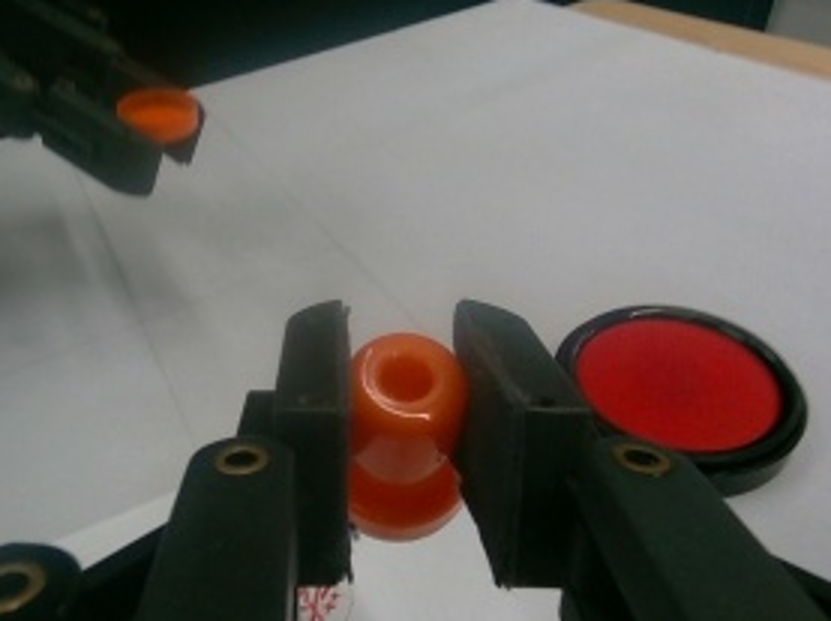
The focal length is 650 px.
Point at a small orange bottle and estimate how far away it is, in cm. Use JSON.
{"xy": [409, 388], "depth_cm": 8.6}
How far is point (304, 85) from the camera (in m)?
0.447
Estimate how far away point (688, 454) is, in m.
0.174
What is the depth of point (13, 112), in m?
0.205
